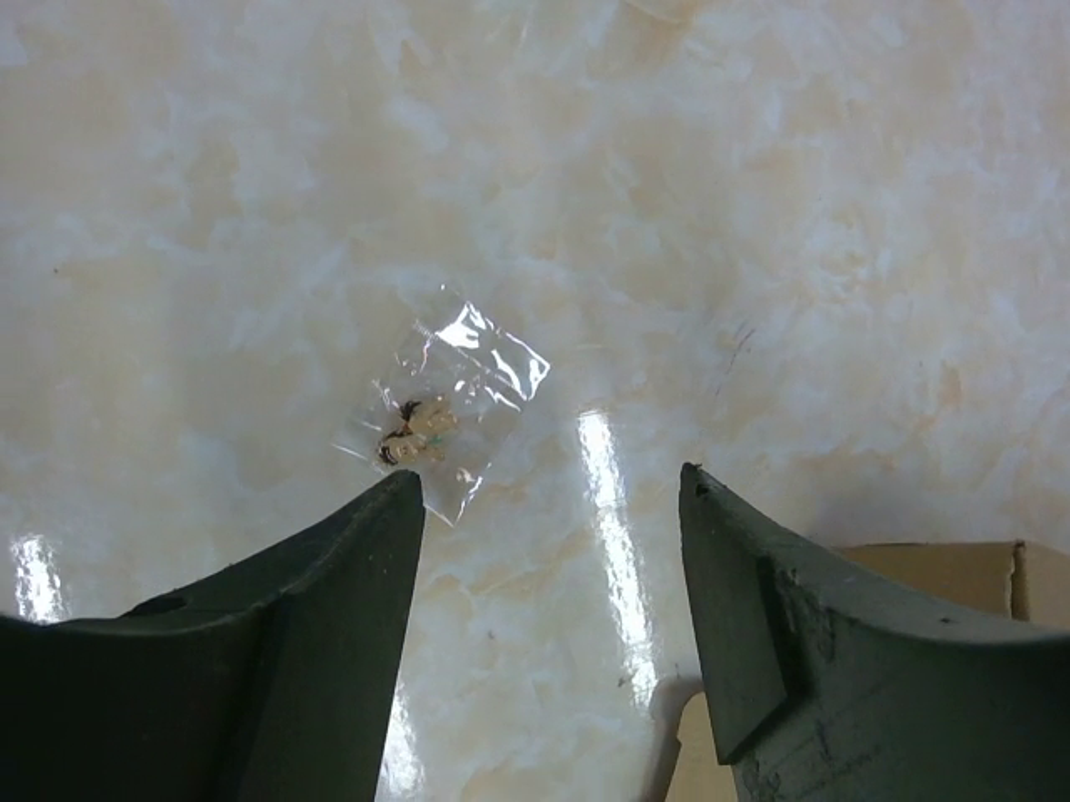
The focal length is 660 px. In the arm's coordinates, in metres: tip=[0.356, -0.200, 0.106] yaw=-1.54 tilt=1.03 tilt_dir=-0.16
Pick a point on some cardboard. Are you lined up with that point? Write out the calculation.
Cardboard: at (1015, 580)
Where the gripper would land if it went straight down: (474, 485)
Gap right in the image ≈ 0.139 m
Gap up in the image ≈ -0.027 m
Image right, in the arm's axes = (cos(yaw), sin(yaw)) = (cos(-1.54), sin(-1.54)) = (0.031, -1.000)
Image up, in the arm's axes = (-sin(yaw), cos(yaw)) = (1.000, 0.031)
Move = gap right · image right + gap up · image up = 0.139 · (0.031, -1.000) + (-0.027) · (1.000, 0.031) = (-0.023, -0.140) m
Target = tip + move = (0.356, -0.200) + (-0.023, -0.140) = (0.333, -0.340) m
Length of the move = √((-0.023)² + (-0.140)²) = 0.142 m
Lined up (within 0.02 m)? 0.142 ≥ 0.02, so no
